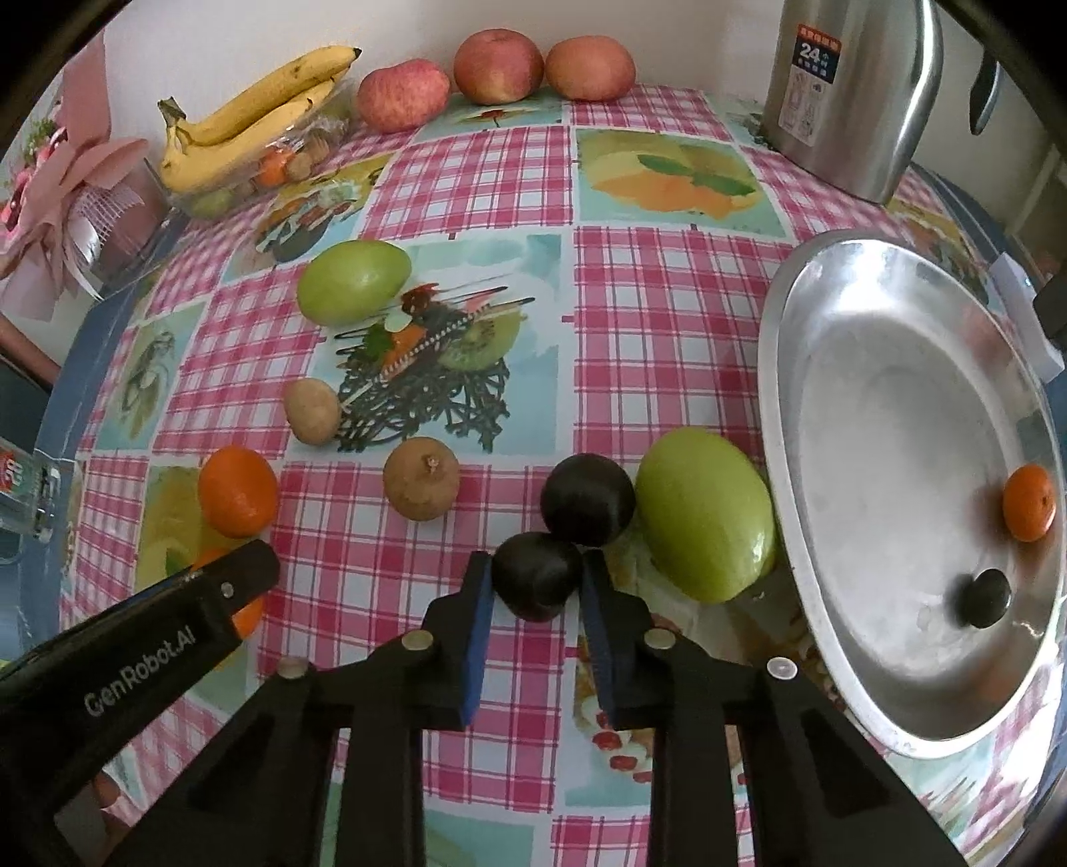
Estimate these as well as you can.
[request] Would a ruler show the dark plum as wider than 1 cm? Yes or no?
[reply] yes
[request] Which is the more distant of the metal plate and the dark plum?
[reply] the metal plate
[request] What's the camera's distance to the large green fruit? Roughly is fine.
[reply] 10 cm
